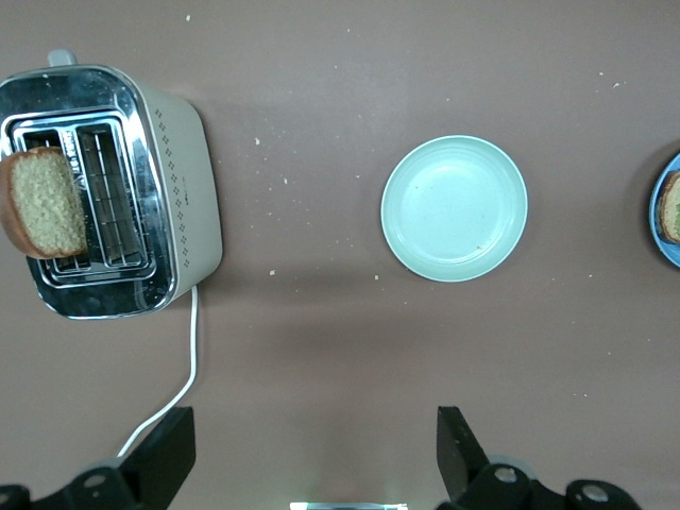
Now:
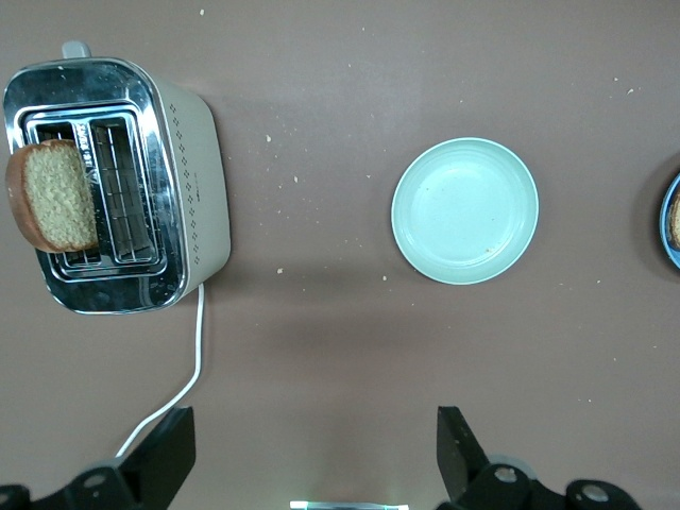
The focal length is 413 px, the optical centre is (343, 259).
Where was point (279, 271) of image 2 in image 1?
[272, 273]
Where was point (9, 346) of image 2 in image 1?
[5, 354]
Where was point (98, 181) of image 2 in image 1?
[85, 187]
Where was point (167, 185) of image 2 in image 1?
[154, 189]
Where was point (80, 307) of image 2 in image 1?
[71, 313]
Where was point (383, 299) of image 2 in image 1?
[375, 298]
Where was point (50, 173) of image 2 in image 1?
[37, 180]
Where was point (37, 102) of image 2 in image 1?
[23, 110]
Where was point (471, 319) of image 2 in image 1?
[464, 316]
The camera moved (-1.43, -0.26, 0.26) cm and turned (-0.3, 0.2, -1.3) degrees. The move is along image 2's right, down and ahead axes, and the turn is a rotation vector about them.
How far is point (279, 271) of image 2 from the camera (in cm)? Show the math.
In image 1: (272, 273)
Lens distortion: small
With the camera's turn undone = (272, 273) rotated by (0.3, -0.2, 1.3) degrees = (270, 269)
Shift in x = 270 - 279 = -9 px, too small to triangulate
Depth by eye ≈ 59.5 cm
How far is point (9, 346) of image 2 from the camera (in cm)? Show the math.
In image 1: (5, 354)
Lens distortion: small
With the camera's turn undone = (5, 354) rotated by (0.3, -0.2, 1.3) degrees = (1, 344)
Shift in x = 1 - 9 = -8 px, too small to triangulate
Depth by eye ≈ 62.7 cm
